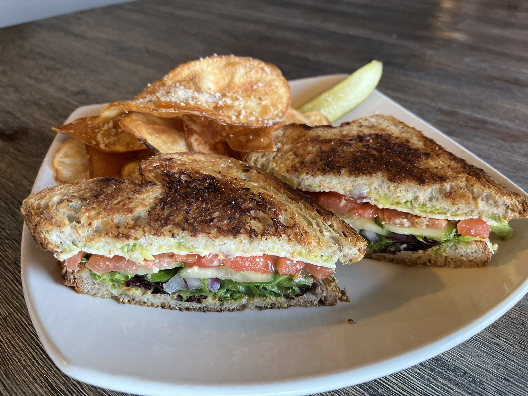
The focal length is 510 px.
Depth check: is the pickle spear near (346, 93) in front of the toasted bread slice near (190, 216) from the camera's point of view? No.
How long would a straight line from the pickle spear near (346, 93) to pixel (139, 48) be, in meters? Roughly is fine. 0.20 meters.
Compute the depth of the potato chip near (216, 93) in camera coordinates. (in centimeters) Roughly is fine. 24 centimeters.
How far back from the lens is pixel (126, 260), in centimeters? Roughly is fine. 20 centimeters.
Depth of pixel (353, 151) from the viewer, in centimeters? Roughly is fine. 23 centimeters.
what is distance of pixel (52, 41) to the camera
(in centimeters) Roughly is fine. 41 centimeters.
